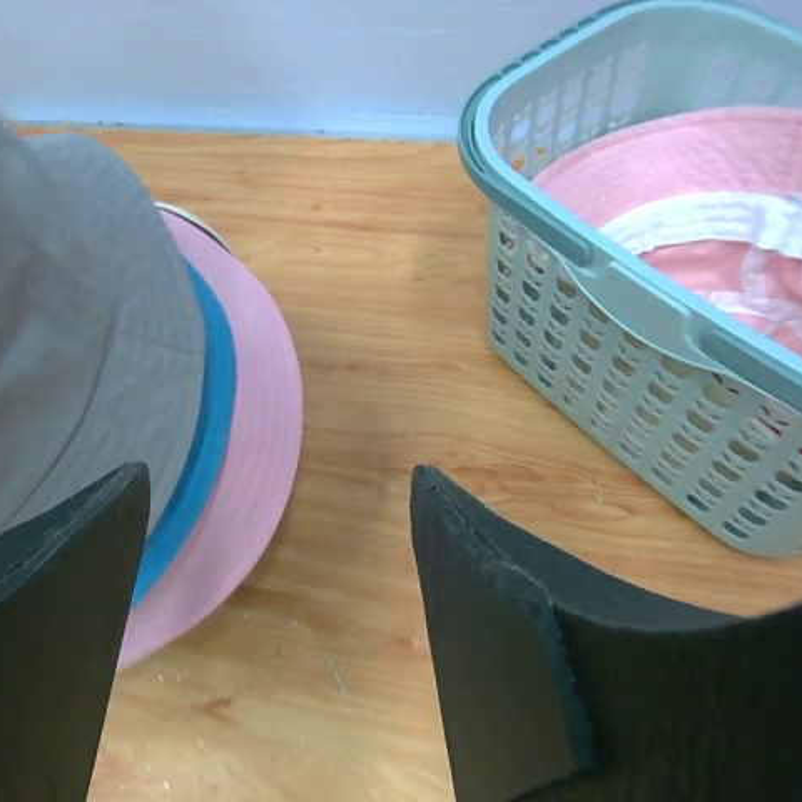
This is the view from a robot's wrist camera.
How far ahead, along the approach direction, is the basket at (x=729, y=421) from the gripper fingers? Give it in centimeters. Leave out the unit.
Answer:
9.9
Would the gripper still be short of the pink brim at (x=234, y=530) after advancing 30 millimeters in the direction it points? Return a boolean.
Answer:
True
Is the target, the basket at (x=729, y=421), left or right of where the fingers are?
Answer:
right
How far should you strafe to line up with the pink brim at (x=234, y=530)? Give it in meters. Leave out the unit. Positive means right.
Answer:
-0.027
